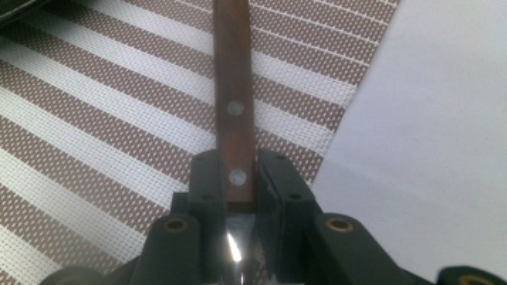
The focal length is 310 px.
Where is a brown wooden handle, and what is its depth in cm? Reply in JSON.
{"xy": [236, 142], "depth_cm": 9.3}
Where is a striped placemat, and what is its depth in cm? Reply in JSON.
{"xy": [63, 119], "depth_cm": 12.6}
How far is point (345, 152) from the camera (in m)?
0.111
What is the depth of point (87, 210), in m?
0.110
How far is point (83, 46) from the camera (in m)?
0.142
